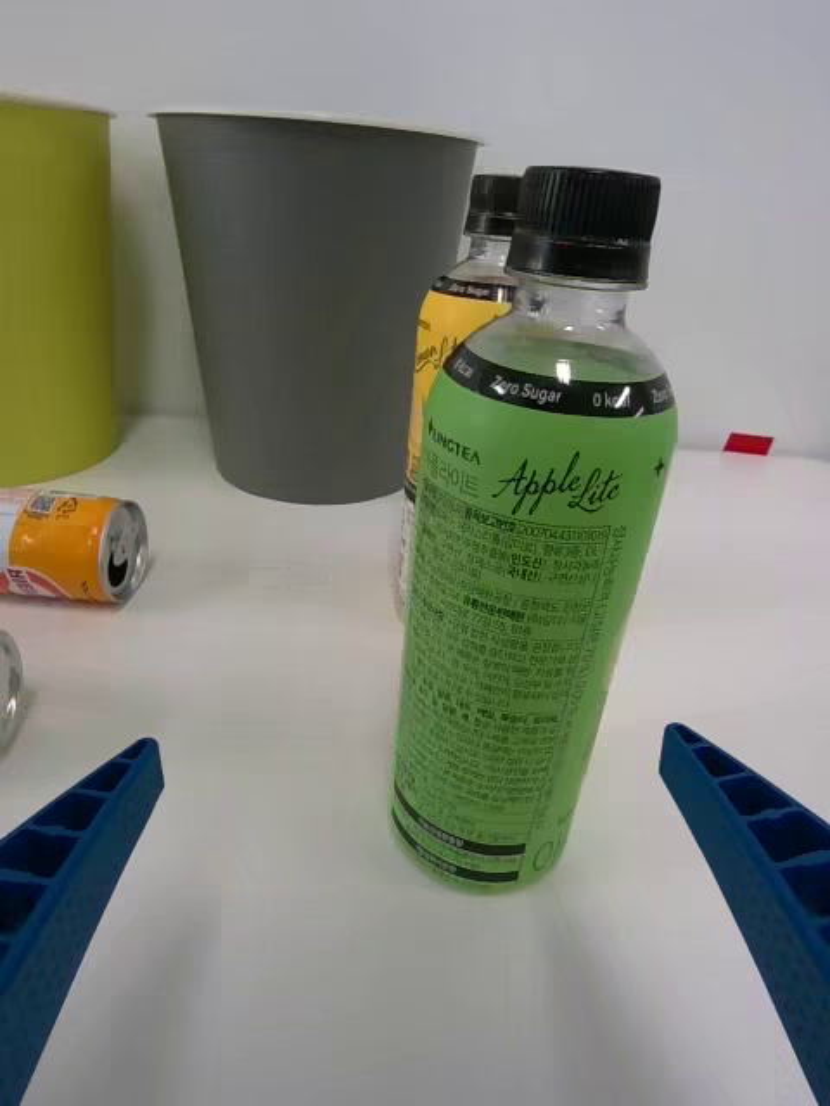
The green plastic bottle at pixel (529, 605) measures 5.9 centimeters across.
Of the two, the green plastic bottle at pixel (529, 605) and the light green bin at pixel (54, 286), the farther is the light green bin.
